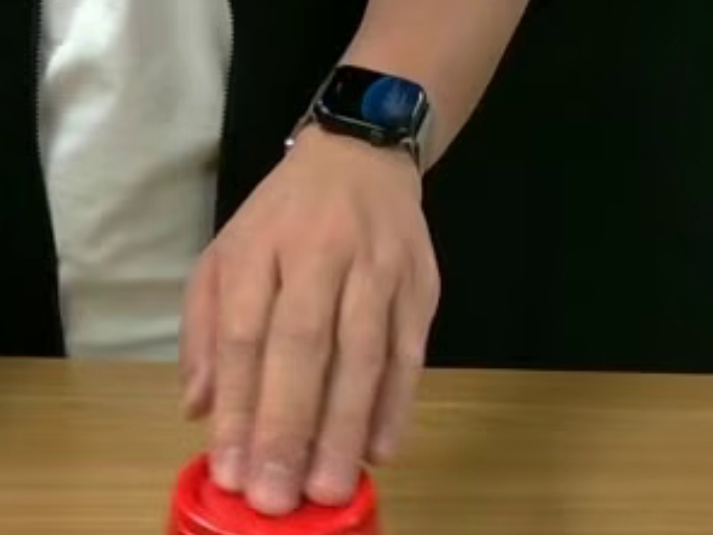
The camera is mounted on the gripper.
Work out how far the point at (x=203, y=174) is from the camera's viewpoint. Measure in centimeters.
63.2 centimeters
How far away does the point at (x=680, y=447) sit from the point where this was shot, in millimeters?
554 millimeters
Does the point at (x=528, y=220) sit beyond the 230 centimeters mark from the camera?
no
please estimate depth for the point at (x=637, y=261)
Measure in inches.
37.0 inches
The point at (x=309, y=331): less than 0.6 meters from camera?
yes
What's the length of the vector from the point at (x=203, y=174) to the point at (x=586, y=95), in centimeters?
41.5 centimeters
